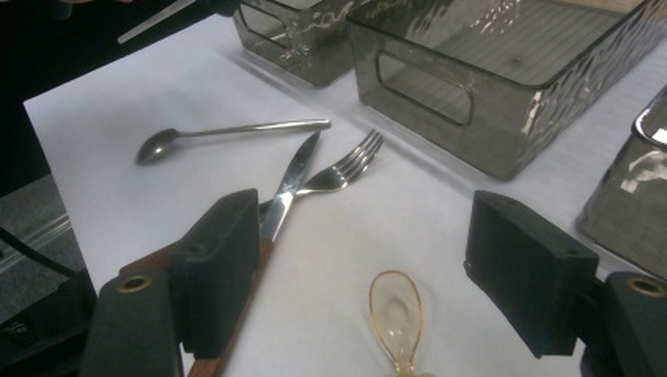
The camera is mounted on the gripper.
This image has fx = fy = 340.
Given the metal spoon at <228, 132> and the fork at <346, 167>, return the one closer to the camera.
The fork is nearer.

What's the depth of the surface at <243, 19> in this frame?
I'd say 36.2 centimetres.

please estimate depth for the knife at <287, 189>
The depth is 24.9 centimetres.

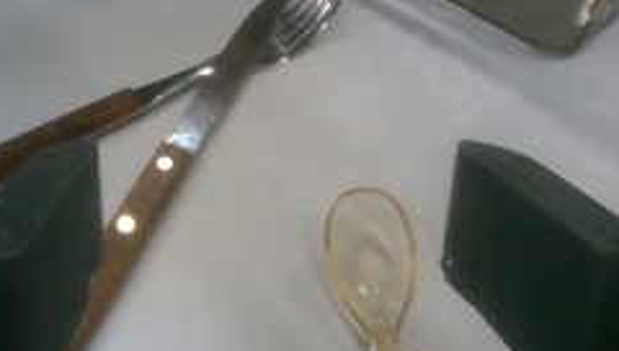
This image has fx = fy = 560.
Given the surface at <488, 205> and the surface at <359, 212>, return the one closer to the camera.
The surface at <488, 205> is nearer.

What's the depth of the surface at <140, 145> in this frame?
I'd say 22.0 centimetres.

please estimate depth for the surface at <297, 55>
The depth is 24.2 centimetres.

